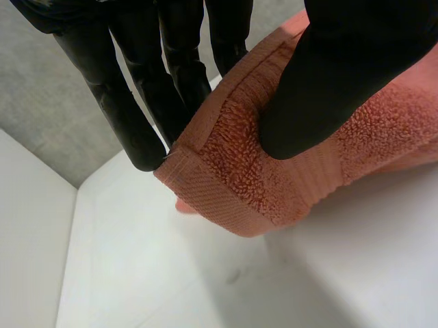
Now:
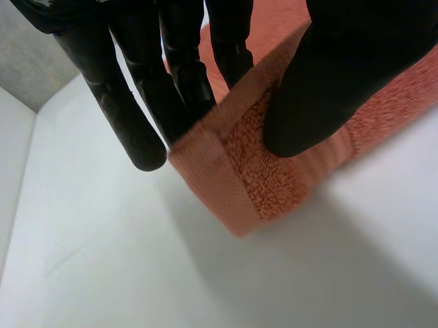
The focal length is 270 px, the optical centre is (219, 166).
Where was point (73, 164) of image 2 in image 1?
[112, 252]
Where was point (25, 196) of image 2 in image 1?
[69, 277]
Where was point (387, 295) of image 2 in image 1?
out of view
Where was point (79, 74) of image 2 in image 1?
[115, 156]
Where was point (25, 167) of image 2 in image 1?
[68, 245]
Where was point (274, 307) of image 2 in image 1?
out of view
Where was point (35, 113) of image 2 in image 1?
[77, 189]
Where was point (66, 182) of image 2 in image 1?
[106, 269]
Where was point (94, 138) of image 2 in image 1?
[131, 229]
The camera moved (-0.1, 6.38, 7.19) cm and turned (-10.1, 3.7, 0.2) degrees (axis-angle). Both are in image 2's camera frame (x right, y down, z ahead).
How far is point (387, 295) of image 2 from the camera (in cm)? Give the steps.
In image 1: out of view, so can't triangulate
Depth ≈ 12.6 cm
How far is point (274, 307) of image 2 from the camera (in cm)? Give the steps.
In image 1: out of view, so can't triangulate
Depth ≈ 14.6 cm
